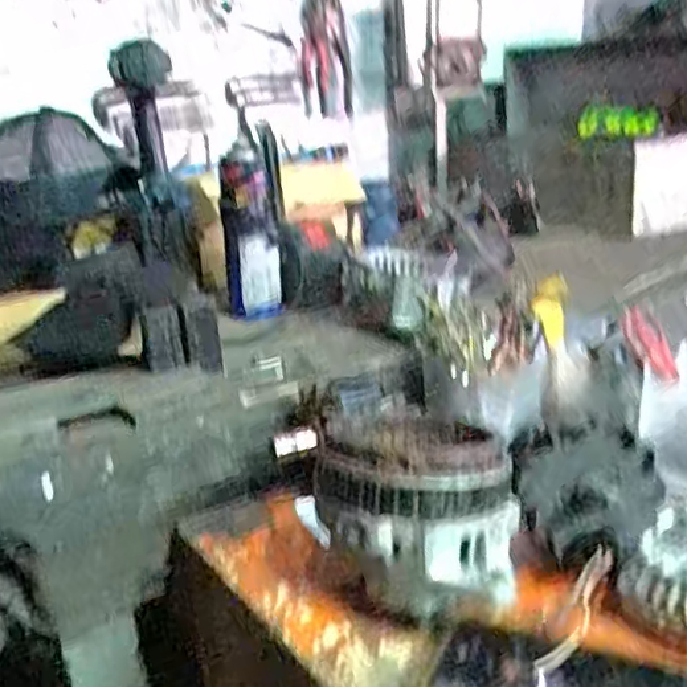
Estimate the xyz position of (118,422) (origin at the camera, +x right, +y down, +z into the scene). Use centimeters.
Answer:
(-19.9, 7.0, 71.1)

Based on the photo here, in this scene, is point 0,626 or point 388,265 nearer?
point 0,626

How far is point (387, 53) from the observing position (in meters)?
1.656

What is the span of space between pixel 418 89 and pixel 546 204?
1.308 ft

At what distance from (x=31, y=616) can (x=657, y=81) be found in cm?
143.9

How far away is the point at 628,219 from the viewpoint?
1387 millimetres

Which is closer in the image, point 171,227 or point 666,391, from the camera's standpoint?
point 666,391

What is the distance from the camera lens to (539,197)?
1.427 meters

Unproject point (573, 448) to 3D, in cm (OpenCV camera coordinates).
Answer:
(16.1, 7.3, 56.5)

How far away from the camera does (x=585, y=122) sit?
1648mm

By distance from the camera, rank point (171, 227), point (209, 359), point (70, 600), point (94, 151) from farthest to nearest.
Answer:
point (171, 227) > point (94, 151) > point (209, 359) > point (70, 600)

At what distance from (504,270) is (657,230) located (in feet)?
1.417

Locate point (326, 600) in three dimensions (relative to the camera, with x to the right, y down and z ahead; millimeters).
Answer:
(-12, 185, 581)

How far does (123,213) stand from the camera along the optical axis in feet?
3.307

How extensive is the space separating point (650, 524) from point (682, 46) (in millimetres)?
1253

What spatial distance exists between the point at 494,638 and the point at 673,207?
107.4cm

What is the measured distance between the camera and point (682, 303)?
1.087 meters

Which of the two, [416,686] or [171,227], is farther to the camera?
[171,227]

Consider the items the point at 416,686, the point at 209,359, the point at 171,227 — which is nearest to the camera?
the point at 416,686

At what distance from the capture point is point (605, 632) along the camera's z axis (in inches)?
20.14

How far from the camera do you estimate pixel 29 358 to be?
762mm

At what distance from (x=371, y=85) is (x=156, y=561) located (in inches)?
48.24

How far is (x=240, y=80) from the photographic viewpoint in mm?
1473
